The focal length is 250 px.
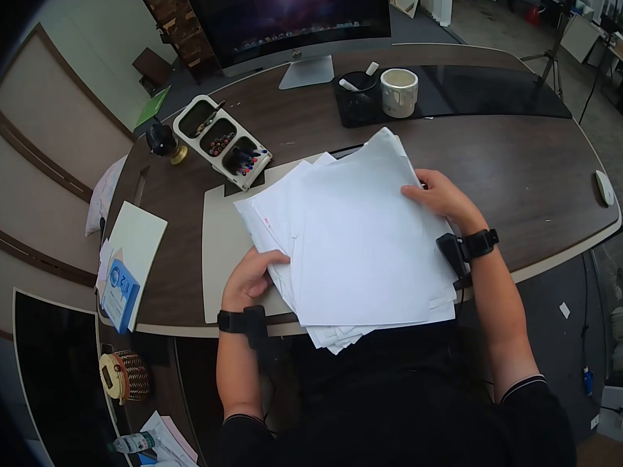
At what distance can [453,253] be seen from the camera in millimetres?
333

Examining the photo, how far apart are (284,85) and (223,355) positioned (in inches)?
28.75

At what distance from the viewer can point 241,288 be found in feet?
1.242

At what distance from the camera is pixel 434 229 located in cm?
39.0

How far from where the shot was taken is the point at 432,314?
356 mm

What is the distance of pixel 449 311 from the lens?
0.352 m

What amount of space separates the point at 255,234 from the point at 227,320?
0.150 metres

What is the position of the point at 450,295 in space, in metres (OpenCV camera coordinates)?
(0.231, 0.105, 0.356)

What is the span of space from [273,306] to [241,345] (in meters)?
0.099

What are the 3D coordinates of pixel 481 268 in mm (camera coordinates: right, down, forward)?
(249, 52, 299)

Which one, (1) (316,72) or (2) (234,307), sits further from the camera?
(1) (316,72)

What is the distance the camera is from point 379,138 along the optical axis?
0.387m

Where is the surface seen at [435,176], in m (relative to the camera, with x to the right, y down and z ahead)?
(0.196, -0.092, 0.351)

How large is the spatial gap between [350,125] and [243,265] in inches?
16.00

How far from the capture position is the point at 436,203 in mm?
335

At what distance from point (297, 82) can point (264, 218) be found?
19.01 inches

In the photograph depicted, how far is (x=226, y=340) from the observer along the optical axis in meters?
0.365

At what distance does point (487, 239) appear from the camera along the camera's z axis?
285 millimetres

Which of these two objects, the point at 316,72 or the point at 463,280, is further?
the point at 316,72

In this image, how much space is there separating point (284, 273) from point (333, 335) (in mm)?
132
